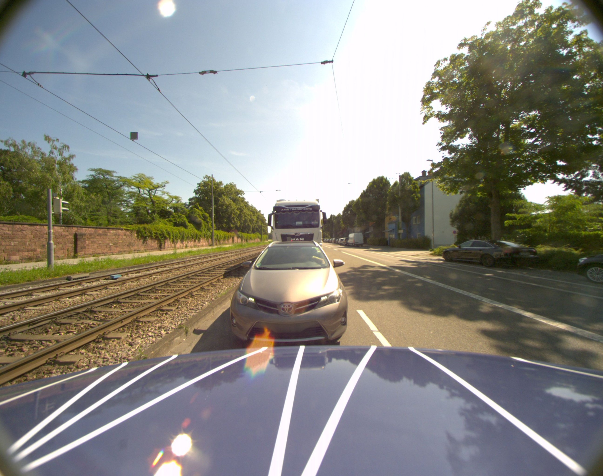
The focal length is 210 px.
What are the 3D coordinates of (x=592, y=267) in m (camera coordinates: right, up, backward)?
(9.94, -0.92, -7.27)

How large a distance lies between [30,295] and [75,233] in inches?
400

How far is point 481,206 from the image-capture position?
749 inches

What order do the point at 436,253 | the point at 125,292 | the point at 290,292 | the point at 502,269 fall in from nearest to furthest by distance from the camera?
the point at 290,292, the point at 125,292, the point at 502,269, the point at 436,253

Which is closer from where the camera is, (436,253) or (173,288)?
(173,288)

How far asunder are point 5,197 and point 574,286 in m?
50.6

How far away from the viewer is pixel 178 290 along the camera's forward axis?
6988mm

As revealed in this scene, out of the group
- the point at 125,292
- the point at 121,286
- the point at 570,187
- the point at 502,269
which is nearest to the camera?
the point at 125,292

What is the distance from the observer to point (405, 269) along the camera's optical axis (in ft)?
34.6

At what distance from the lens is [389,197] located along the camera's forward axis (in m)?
32.8

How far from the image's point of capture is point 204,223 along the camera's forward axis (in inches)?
1243

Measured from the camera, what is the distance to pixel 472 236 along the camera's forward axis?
20.1 metres

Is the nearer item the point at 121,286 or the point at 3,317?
the point at 3,317

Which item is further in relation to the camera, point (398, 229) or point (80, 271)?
point (398, 229)

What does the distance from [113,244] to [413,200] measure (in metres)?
32.9

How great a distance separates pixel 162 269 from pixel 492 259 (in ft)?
57.5

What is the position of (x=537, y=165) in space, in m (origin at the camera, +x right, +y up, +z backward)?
(13.80, 4.41, -12.42)

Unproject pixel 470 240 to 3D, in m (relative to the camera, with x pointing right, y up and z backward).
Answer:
(16.26, -0.03, -20.55)

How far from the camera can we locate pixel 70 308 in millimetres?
5220

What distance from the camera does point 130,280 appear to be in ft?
28.8

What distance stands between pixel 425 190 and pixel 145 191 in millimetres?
47663

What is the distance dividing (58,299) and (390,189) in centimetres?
3492

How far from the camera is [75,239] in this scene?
13410 mm
